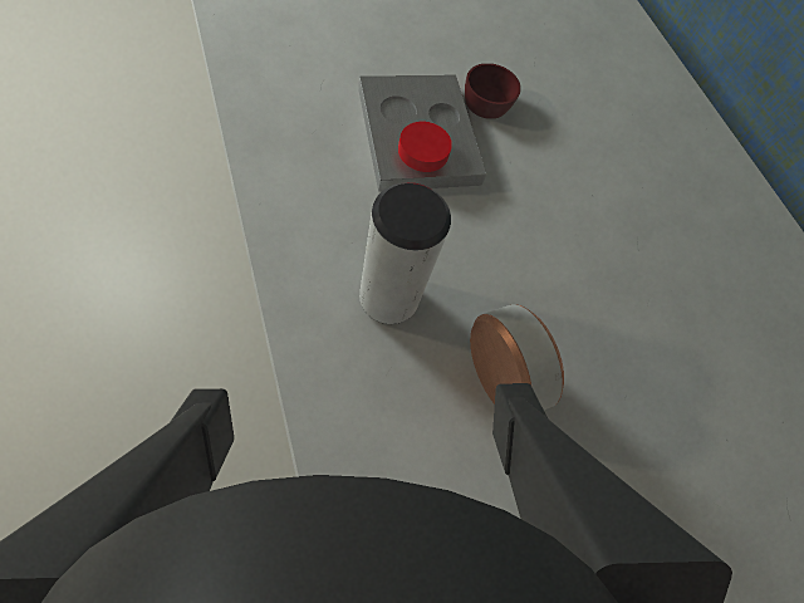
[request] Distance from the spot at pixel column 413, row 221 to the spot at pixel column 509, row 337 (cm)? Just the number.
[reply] 10.8
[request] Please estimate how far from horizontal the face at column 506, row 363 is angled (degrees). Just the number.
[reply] 90
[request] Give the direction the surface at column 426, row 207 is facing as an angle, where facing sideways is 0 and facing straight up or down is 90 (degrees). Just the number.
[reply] 90
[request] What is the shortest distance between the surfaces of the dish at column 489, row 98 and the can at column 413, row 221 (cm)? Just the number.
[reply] 22.0
